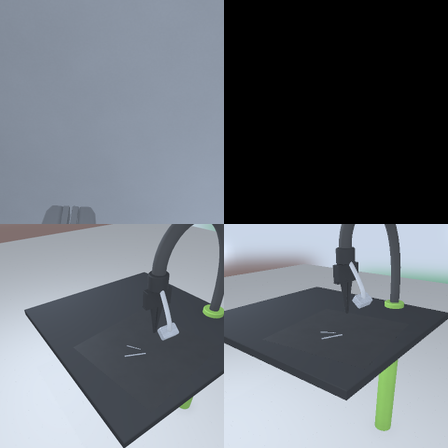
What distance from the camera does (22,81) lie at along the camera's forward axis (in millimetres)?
151

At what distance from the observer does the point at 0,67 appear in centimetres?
14.8

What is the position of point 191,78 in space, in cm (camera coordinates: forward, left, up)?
(14.2, -3.0, 1.3)

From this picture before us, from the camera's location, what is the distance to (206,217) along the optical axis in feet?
0.63

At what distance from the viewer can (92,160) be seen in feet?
0.57

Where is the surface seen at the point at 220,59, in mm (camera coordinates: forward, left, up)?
(136, -40, 19)

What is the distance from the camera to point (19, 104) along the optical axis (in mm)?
158

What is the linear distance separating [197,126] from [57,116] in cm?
5.9

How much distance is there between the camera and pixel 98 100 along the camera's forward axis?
0.502 ft

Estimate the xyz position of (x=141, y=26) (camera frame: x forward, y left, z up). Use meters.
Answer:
(0.131, -0.010, 0.030)

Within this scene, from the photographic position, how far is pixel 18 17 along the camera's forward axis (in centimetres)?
13.3

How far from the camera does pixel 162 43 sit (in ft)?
0.44

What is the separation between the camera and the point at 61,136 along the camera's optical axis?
0.549 ft

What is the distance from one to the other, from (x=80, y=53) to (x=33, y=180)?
7.8 cm
